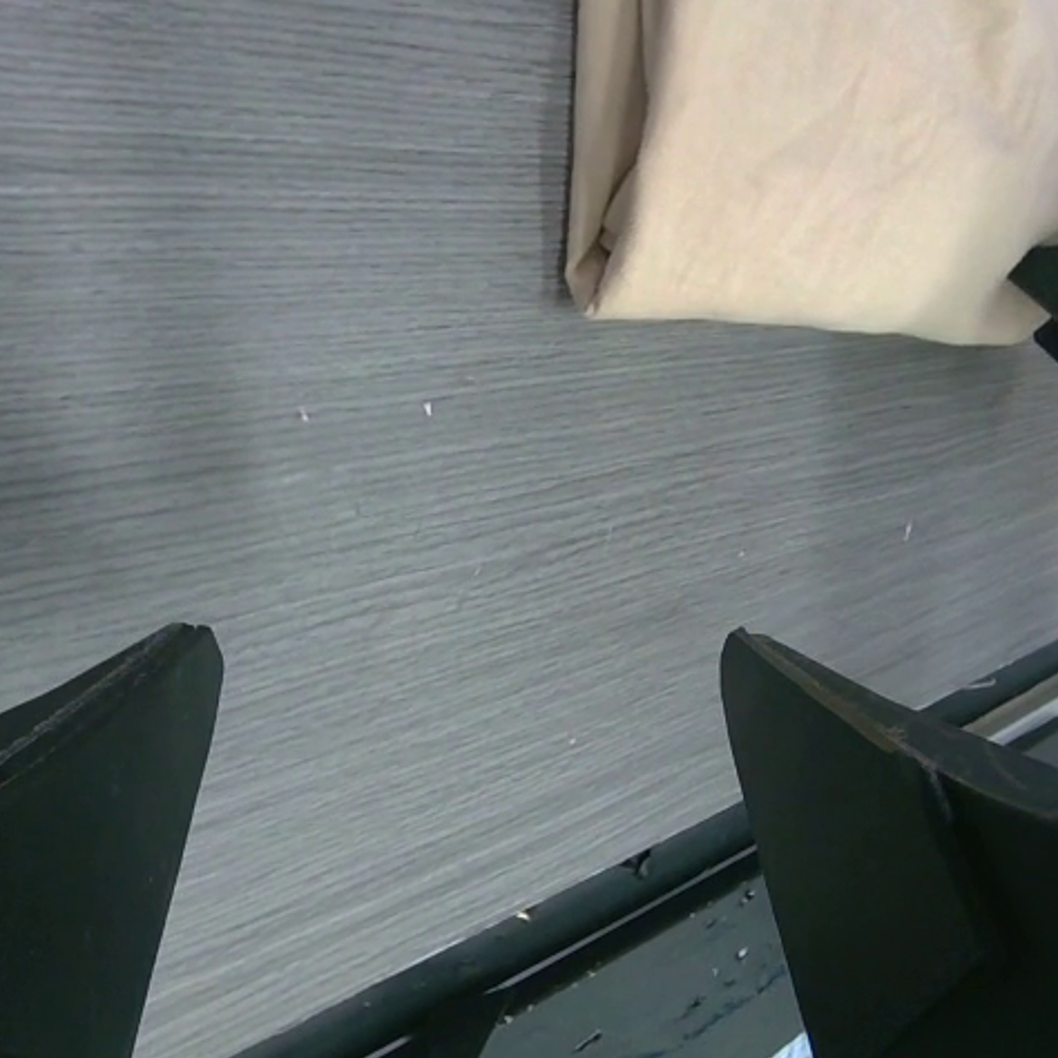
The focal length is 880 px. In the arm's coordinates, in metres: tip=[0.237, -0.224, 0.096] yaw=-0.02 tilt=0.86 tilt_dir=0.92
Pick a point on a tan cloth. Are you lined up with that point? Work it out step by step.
Tan cloth: at (847, 166)
Going straight down, the gripper lands at: (279, 552)
Offset right in the picture ≈ 0.160 m
Offset up in the picture ≈ 0.101 m
Picture right, in the arm's axes = (cos(yaw), sin(yaw)) = (cos(-0.02), sin(-0.02)) = (1.000, -0.020)
Picture up, in the arm's axes = (-sin(yaw), cos(yaw)) = (0.020, 1.000)
Move = offset right · picture right + offset up · picture up = 0.160 · (1.000, -0.020) + 0.101 · (0.020, 1.000) = (0.162, 0.098) m
Goal = tip + move = (0.237, -0.224) + (0.162, 0.098) = (0.399, -0.126) m
Length of the move = √(0.162² + 0.098²) = 0.189 m
Lined up (within 0.02 m)? 0.189 ≥ 0.02, so no
